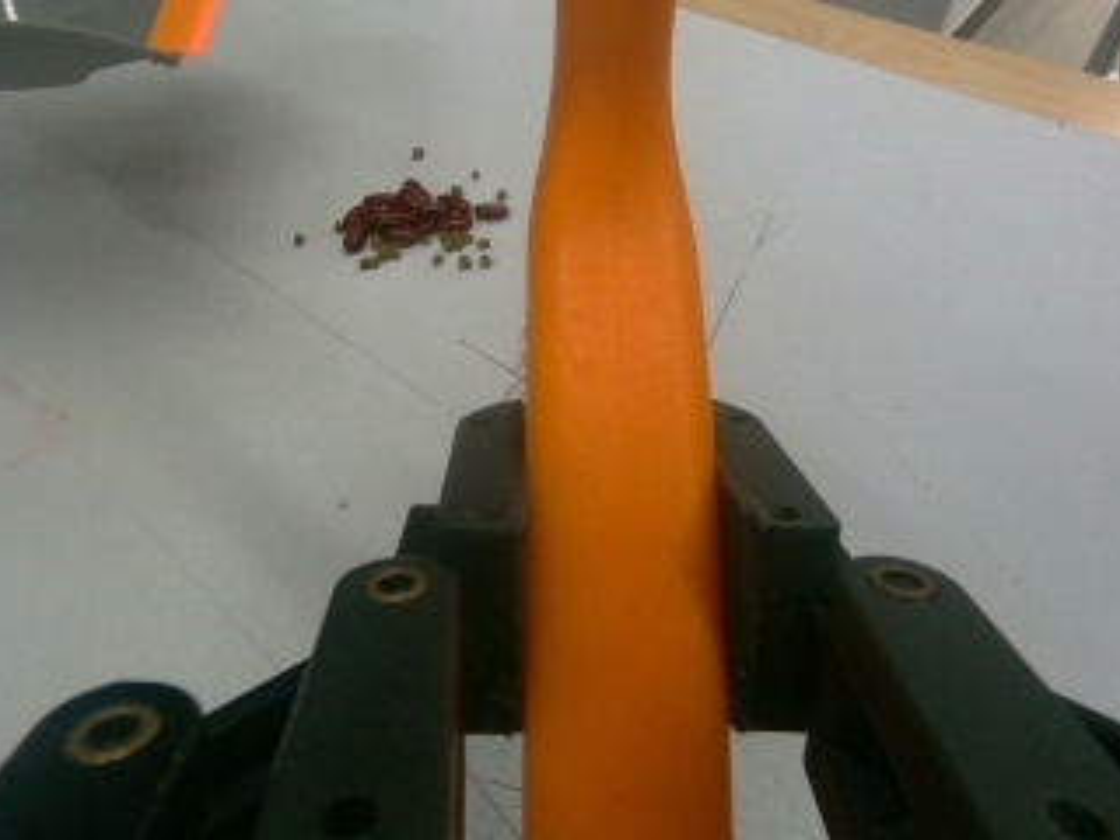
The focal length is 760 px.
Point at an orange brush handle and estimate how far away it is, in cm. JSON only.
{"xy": [624, 652], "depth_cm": 7.9}
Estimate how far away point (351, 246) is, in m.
0.308
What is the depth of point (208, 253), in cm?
31.4
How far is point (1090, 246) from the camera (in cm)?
29.4
